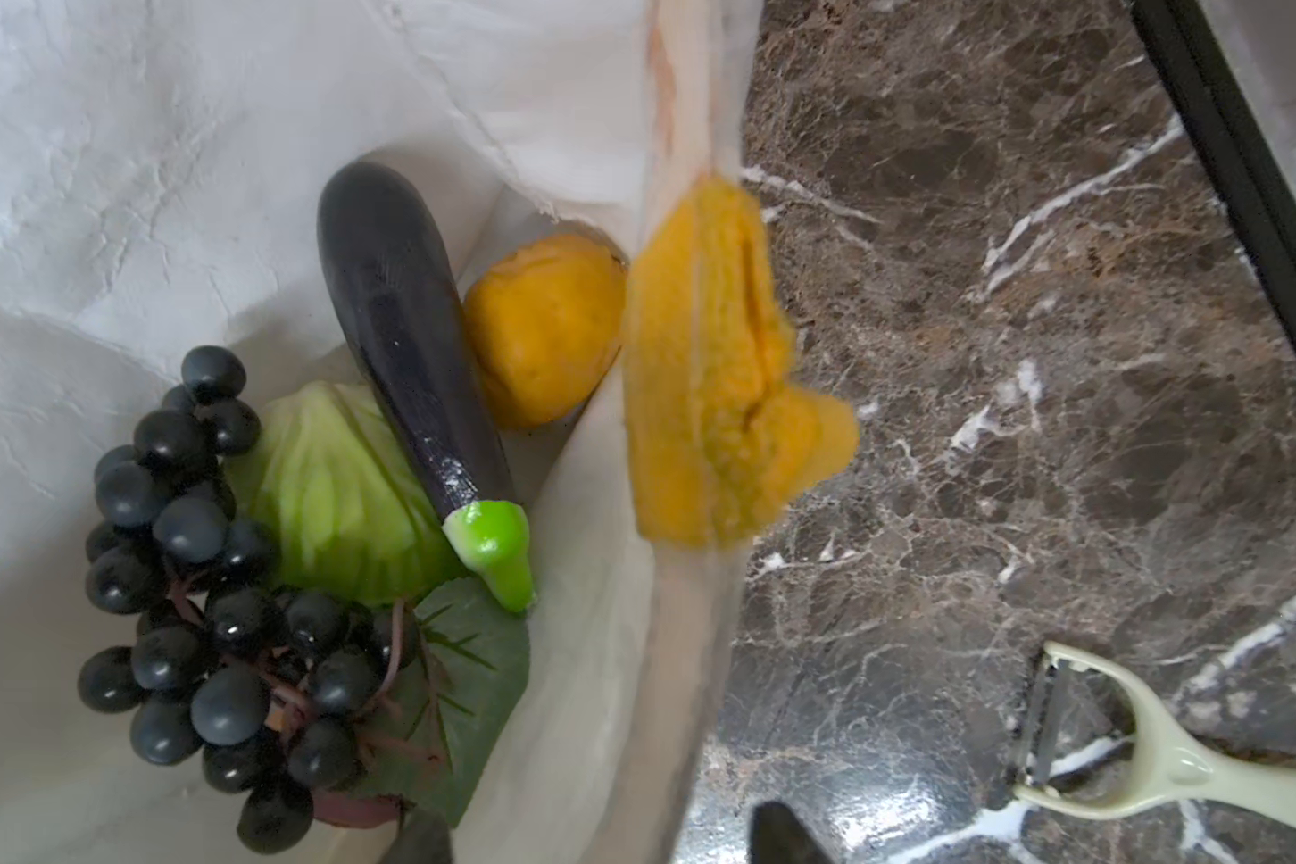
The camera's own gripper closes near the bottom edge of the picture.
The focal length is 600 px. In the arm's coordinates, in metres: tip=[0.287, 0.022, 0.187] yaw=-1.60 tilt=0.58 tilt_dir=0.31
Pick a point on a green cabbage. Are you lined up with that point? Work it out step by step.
Green cabbage: at (327, 481)
Going straight down, the gripper lands at: (680, 648)
Gap right in the image ≈ -0.110 m
Gap up in the image ≈ 0.063 m
Image right, in the arm's axes = (cos(yaw), sin(yaw)) = (cos(-1.60), sin(-1.60)) = (-0.029, -1.000)
Image up, in the arm's axes = (-sin(yaw), cos(yaw)) = (1.000, -0.029)
Move = gap right × image right + gap up × image up = -0.110 × (-0.029, -1.000) + 0.063 × (1.000, -0.029) = (0.066, 0.108) m
New position = tip + move = (0.287, 0.022) + (0.066, 0.108) = (0.353, 0.130) m
Length of the move = √(0.066² + 0.108²) = 0.127 m
Lined up (within 0.02 m)? 0.127 ≥ 0.02, so no
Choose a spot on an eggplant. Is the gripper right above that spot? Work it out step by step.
Eggplant: at (380, 243)
Going straight down, the gripper lands at: (680, 648)
Gap right in the image ≈ -0.094 m
Gap up in the image ≈ 0.139 m
Image right, in the arm's axes = (cos(yaw), sin(yaw)) = (cos(-1.60), sin(-1.60)) = (-0.029, -1.000)
Image up, in the arm's axes = (-sin(yaw), cos(yaw)) = (1.000, -0.029)
Move = gap right × image right + gap up × image up = -0.094 × (-0.029, -1.000) + 0.139 × (1.000, -0.029) = (0.142, 0.090) m
New position = tip + move = (0.287, 0.022) + (0.142, 0.090) = (0.429, 0.112) m
Length of the move = √(0.142² + 0.090²) = 0.168 m
Lined up (within 0.02 m)? 0.168 ≥ 0.02, so no
